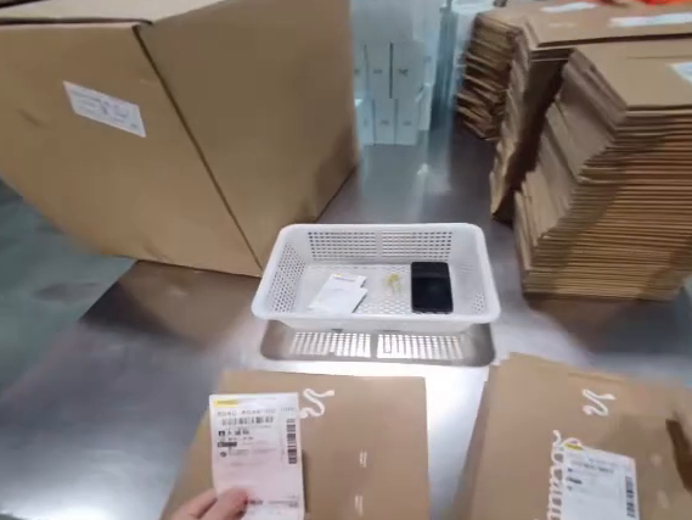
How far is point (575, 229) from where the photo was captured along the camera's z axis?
0.611 meters

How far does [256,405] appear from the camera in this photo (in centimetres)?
33.2

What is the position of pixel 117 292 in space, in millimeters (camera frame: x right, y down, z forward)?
(-542, 105, 923)

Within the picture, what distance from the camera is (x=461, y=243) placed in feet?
2.526

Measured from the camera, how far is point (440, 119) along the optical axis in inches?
64.01

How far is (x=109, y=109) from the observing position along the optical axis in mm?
567

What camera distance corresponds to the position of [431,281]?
2.617ft

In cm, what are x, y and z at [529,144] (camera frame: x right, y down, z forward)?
(35.5, -28.8, 79.5)

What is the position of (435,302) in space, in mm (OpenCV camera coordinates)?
(176, 112, 747)

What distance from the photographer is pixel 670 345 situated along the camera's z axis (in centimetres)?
63.1

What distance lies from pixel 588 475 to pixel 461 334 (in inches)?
13.07

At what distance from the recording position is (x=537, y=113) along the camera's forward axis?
0.762 metres

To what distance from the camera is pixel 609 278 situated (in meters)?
0.685
